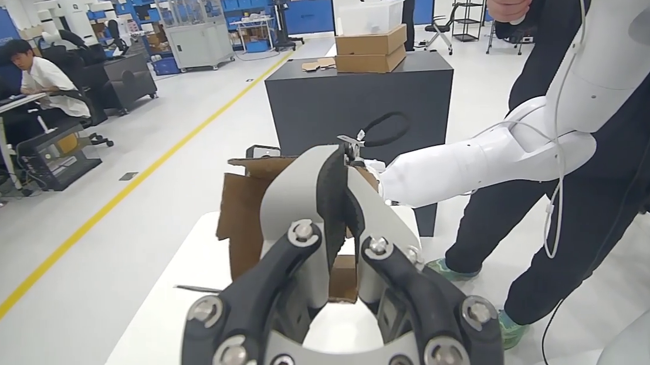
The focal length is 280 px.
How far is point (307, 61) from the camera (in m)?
1.314
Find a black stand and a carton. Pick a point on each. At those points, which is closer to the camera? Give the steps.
Black stand: pixel (361, 110), depth ≈ 112.2 cm
Carton: pixel (243, 212), depth ≈ 17.3 cm
Comparison: 17.3 < 112.2
Answer: carton
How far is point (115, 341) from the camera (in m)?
1.141
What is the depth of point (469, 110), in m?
2.822
